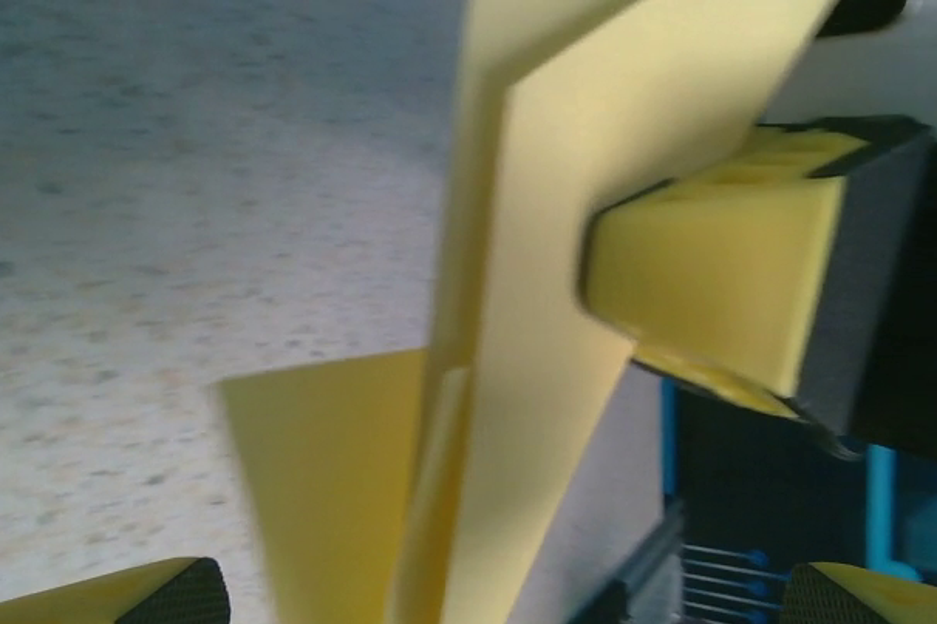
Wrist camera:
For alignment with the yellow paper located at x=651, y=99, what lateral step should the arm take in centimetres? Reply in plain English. 2.2 cm to the right.
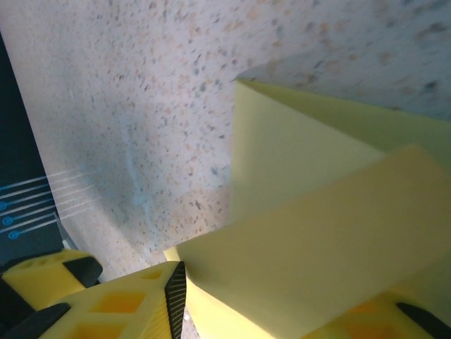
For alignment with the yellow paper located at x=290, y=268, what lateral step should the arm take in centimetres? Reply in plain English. 1.4 cm to the right.
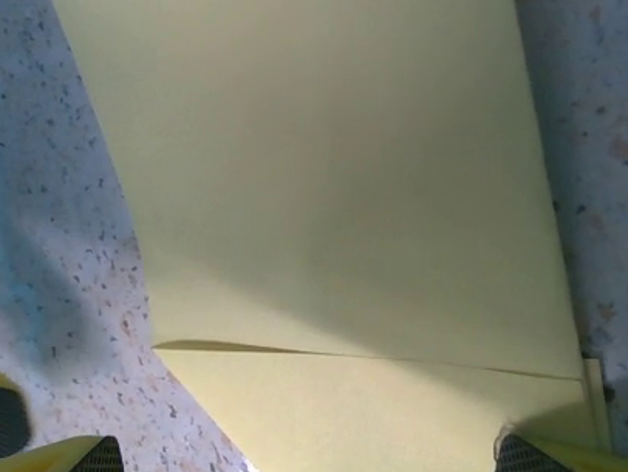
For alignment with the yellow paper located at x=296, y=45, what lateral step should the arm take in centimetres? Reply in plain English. 0.3 cm to the left.
